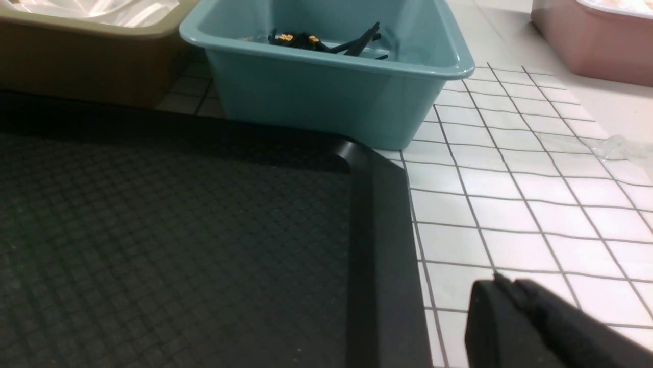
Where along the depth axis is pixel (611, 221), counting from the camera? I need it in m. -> 0.364 m.
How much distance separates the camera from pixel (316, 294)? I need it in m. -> 0.273 m.
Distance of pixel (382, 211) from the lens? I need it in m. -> 0.324 m.
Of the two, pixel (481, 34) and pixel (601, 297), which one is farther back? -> Pixel (481, 34).
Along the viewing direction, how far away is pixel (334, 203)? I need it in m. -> 0.343 m.
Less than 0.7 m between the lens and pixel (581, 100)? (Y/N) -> Y.
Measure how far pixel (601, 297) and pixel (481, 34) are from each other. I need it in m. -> 0.513 m.
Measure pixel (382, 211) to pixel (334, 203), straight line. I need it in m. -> 0.039 m.
